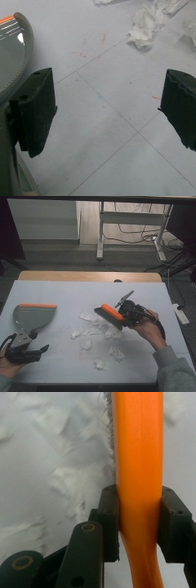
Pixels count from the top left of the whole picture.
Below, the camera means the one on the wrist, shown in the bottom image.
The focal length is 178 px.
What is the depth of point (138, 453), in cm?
8.3
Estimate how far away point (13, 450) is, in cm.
17.2
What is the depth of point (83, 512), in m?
0.172
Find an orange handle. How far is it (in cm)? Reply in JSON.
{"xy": [137, 483], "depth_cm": 8.6}
